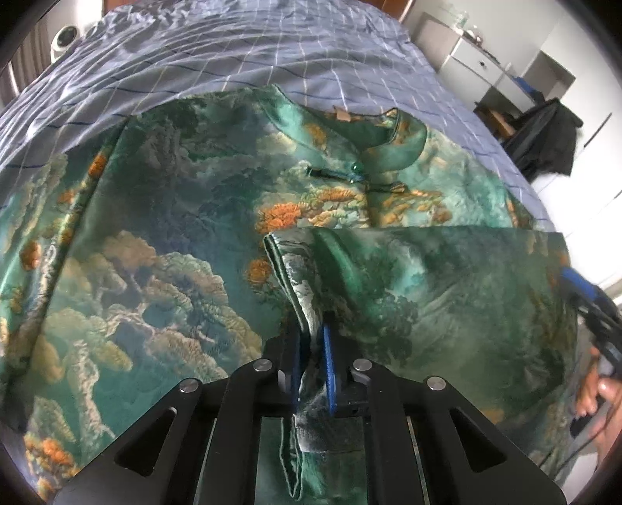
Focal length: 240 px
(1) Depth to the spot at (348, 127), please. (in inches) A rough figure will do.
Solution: 8 in
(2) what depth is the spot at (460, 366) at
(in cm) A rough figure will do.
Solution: 12 cm
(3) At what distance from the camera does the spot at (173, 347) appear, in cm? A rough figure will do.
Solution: 10 cm
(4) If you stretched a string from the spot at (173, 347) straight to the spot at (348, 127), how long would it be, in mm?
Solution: 224 mm
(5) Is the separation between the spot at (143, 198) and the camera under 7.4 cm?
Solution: No
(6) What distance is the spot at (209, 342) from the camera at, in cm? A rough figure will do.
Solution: 11 cm
